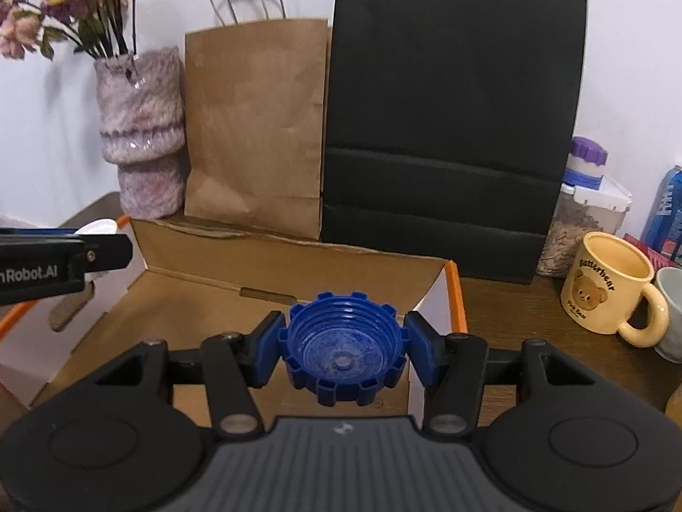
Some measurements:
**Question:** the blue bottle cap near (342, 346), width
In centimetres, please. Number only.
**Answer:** 4.4

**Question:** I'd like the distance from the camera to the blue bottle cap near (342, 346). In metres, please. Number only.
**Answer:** 0.132

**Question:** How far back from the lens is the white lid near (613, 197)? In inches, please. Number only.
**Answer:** 12.3

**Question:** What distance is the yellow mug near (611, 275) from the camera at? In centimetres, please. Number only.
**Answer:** 27.4

